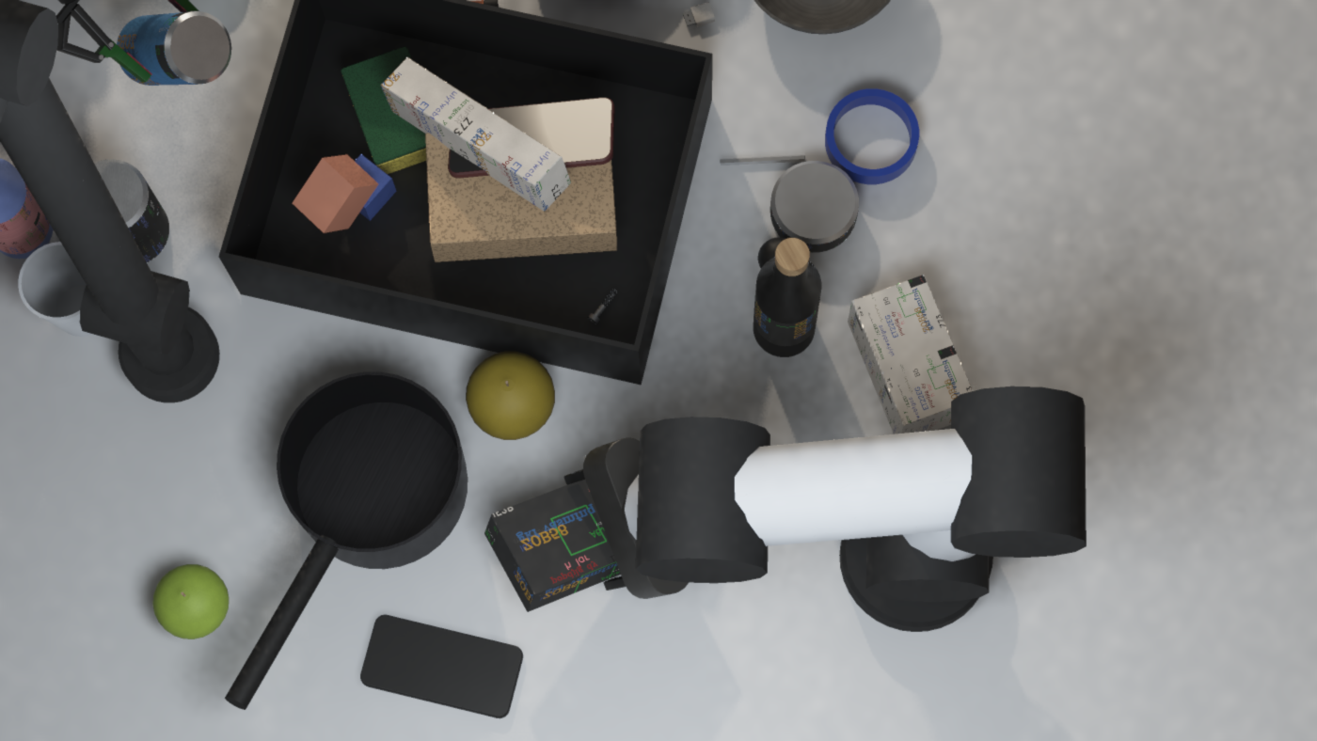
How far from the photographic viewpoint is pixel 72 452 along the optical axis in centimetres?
247.5

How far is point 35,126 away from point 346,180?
1.867 feet

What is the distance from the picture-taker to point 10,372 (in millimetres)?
2497

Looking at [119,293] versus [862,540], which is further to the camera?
[862,540]

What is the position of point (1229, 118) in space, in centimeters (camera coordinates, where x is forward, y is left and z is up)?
(254.7, -56.2, 24.8)

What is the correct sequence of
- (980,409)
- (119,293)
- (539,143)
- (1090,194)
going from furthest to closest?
(1090,194)
(539,143)
(119,293)
(980,409)

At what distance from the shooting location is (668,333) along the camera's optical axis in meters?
2.498

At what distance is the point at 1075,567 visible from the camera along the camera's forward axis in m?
2.432

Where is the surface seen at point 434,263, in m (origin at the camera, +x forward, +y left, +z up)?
(2.516, 0.218, 0.104)

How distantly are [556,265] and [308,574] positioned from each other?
400 mm

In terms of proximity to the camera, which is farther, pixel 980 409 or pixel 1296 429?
pixel 1296 429

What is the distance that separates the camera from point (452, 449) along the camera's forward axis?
8.092 feet

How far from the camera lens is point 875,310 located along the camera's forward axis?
95.47 inches

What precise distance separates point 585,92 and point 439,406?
0.378 metres

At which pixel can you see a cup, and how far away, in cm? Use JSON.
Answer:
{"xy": [53, 288], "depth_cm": 249.1}

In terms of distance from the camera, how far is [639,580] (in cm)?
224.8

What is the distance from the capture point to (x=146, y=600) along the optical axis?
2436 millimetres

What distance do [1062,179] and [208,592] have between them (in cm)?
91.1

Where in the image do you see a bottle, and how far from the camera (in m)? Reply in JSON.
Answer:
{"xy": [786, 300], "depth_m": 2.336}
